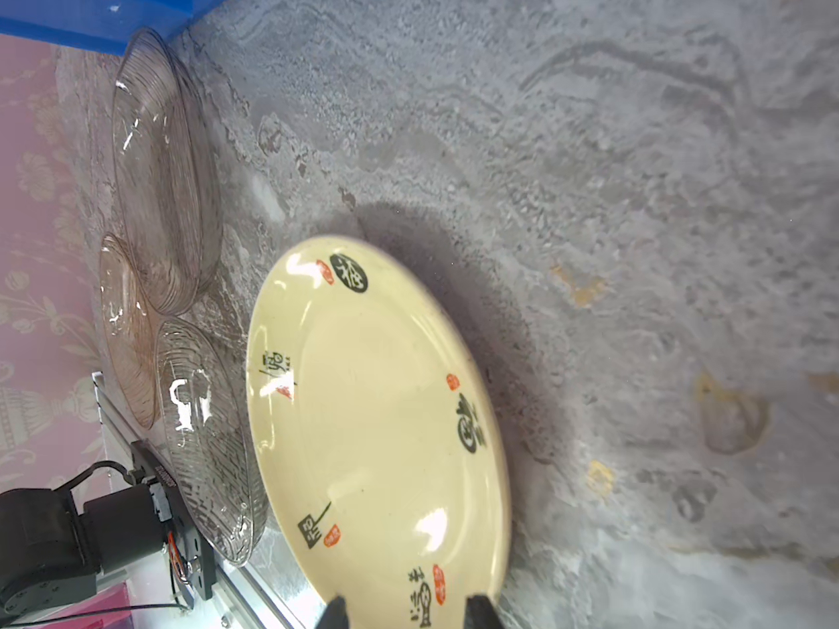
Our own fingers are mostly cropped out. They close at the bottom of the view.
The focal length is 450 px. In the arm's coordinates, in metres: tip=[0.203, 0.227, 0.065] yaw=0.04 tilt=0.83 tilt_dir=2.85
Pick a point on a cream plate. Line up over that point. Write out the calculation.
Cream plate: pixel (371, 447)
Going straight down, the gripper lands at: (510, 545)
Gap right in the image ≈ -0.079 m
Gap up in the image ≈ -0.003 m
Image right, in the arm's axes = (cos(yaw), sin(yaw)) = (cos(0.04), sin(0.04)) = (0.999, 0.040)
Image up, in the arm's axes = (-sin(yaw), cos(yaw)) = (-0.040, 0.999)
Move = gap right * image right + gap up * image up = -0.079 * (0.999, 0.040) + (-0.003) * (-0.040, 0.999) = (-0.079, -0.006) m
Goal = tip + move = (0.203, 0.227) + (-0.079, -0.006) = (0.124, 0.221) m
Length of the move = sqrt((-0.079)^2 + (-0.006)^2) = 0.079 m
Lined up before the move (within 0.02 m)? 0.079 >= 0.02, so no
